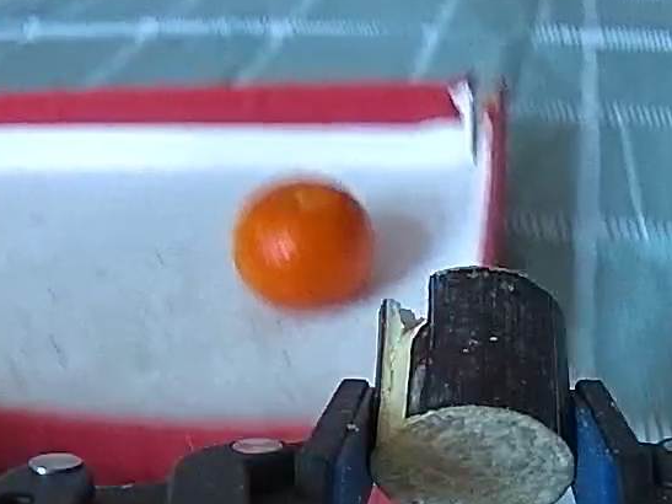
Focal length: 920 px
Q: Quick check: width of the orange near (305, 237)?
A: Around 4.4 cm.
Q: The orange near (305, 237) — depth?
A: Around 27.2 cm.
